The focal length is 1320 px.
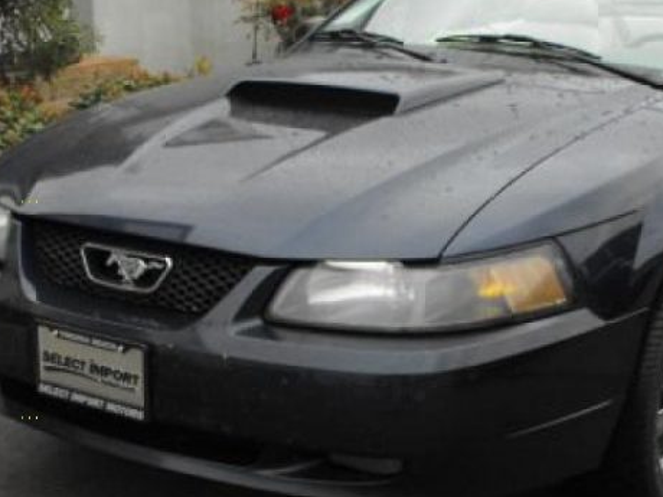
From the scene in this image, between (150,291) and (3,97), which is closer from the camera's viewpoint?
(150,291)

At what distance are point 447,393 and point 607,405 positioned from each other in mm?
509

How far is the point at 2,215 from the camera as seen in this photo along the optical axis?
3.43m

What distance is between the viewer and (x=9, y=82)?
22.5 ft

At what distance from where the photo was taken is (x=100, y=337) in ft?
9.79

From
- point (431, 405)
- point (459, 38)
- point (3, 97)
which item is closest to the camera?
point (431, 405)

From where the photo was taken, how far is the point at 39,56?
6.83 meters

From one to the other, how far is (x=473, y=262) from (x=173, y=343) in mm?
666

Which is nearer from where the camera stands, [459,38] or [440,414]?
[440,414]

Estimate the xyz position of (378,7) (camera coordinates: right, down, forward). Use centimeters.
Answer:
(17, -86, 473)

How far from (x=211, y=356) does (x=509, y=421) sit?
651mm

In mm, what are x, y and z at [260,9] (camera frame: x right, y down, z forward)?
(-593, -1998, 11077)

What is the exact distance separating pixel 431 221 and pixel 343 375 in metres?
0.41

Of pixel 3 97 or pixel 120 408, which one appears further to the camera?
pixel 3 97

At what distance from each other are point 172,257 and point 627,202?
1073 mm

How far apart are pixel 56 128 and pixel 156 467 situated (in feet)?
3.92

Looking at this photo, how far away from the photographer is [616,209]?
10.1 ft

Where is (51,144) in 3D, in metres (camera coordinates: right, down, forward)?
(-0.75, -0.28, 3.63)

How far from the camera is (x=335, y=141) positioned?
3.33 metres

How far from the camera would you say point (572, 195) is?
303 cm

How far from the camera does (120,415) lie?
302cm

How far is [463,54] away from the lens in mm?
4243

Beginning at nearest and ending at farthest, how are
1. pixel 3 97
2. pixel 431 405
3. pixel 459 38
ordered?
pixel 431 405, pixel 459 38, pixel 3 97
